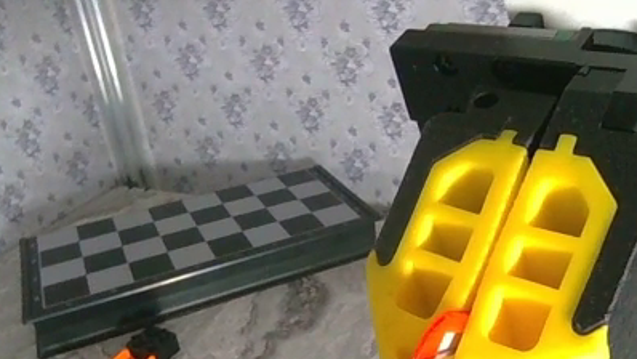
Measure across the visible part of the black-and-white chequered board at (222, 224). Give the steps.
Actual size ≈ 34.8 cm
Edges: (24, 280), (346, 190)
Size in pixels = √((346 - 24)² + (280 - 190)²) = 334 px
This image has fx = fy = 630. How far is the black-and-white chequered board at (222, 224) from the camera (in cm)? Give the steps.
Distance = focal length · actual size / size in pixels = 630 · 34.8 / 334 = 65.6 cm
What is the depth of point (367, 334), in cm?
57.2
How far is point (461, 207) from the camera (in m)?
0.14
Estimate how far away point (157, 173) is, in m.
0.96
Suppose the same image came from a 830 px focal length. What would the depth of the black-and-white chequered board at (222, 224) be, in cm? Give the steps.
Distance = focal length · actual size / size in pixels = 830 · 34.8 / 334 = 86.5 cm
